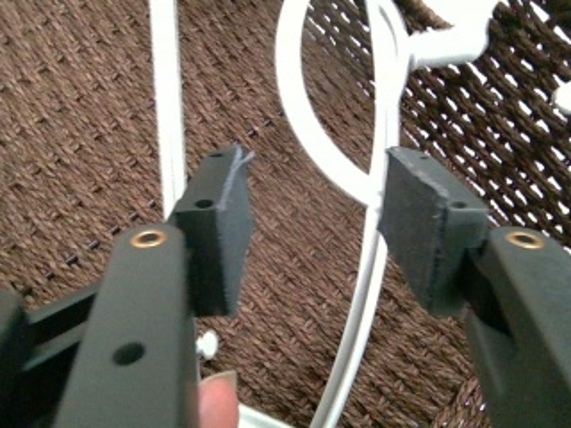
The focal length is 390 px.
Measure the straight-line distance from the spot at (393, 380) to the basket floor seen at (41, 134). (in centimetres)
Answer:
Approximately 23.1 cm.
Find the real distance, not the image one, between the spot at (213, 218) and the spot at (420, 211). (in centimetres)
Answer:
Looks like 4.7 cm.
ok so the spot at (22, 277) and the spot at (420, 211), which one is further away from the camera in this shot
Answer:
It would be the spot at (22, 277).
depth of the basket floor seen at (41, 134)
(in centimetres)
Answer:
Depth: 21.0 cm.
Tell me which of the spot at (213, 218) and the spot at (27, 186) is more distant from the lens.
Answer:
The farther one is the spot at (27, 186).
Need depth of the spot at (482, 197) from the camera. (in centimetres)
Answer:
Around 24.5 cm.
Length of the straight line joining the spot at (482, 197) and the spot at (225, 352) (centimetres)?
Answer:
Around 18.3 cm, point to point.
